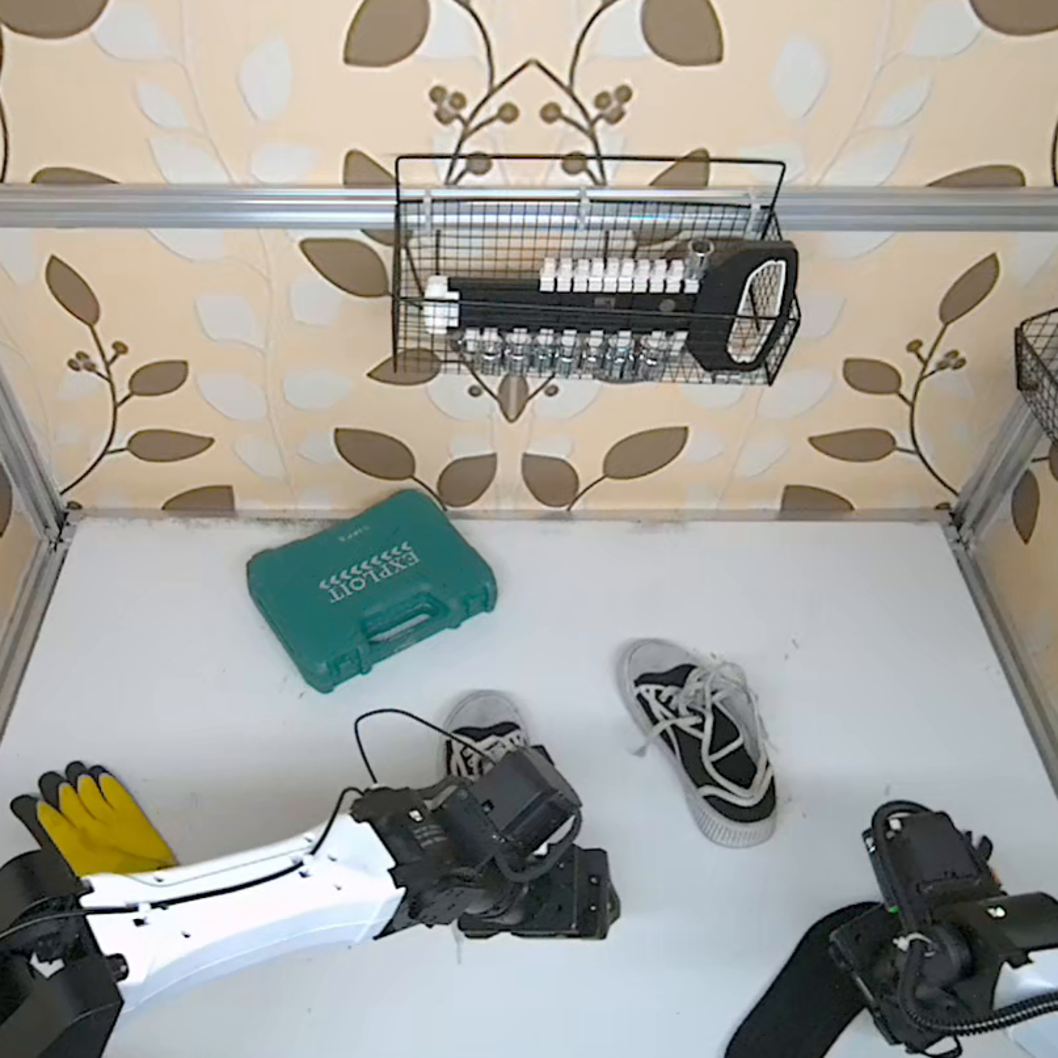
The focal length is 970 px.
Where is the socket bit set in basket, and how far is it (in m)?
(732, 303), 0.853 m
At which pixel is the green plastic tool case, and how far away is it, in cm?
(358, 589), 108.9 cm
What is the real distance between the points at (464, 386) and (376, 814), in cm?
65.2
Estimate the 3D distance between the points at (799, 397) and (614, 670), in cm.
39.5
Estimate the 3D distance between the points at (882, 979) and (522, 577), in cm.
59.9
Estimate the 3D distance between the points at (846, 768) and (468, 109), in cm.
74.7
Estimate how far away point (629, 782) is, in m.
0.99
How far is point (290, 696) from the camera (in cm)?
106.0
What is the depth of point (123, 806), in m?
0.97
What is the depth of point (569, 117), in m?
0.88
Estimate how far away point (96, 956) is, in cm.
45.8
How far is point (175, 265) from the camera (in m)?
1.00
